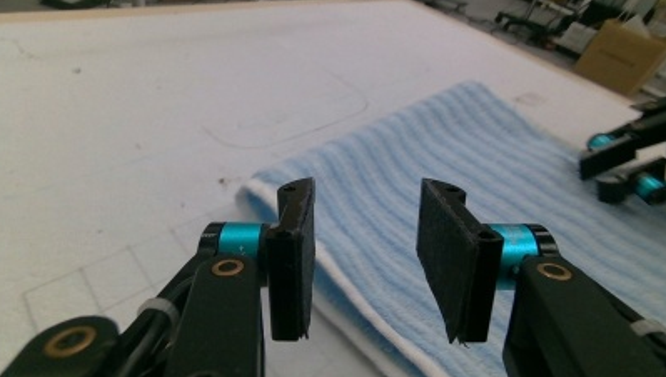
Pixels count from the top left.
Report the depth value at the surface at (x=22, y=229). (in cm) I'd estimate 16.0 centimeters.
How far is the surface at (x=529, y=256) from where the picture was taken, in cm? 7.3 centimeters from the camera.
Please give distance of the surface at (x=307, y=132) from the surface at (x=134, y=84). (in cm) I'd say 13.1 centimeters.
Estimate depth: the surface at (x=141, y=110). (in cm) The camera is 24.1 centimeters from the surface at (x=141, y=110).
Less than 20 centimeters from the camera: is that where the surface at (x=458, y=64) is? No.
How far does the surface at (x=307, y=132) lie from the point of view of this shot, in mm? About 261 millimeters.
